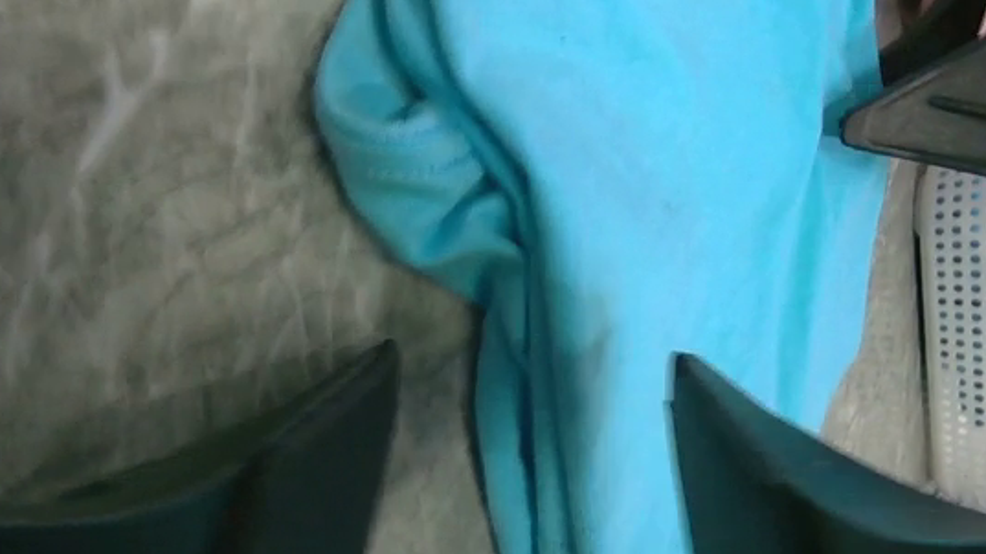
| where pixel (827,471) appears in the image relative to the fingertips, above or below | below |
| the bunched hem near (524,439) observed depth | 17 cm |
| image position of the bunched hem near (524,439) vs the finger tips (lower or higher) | lower |
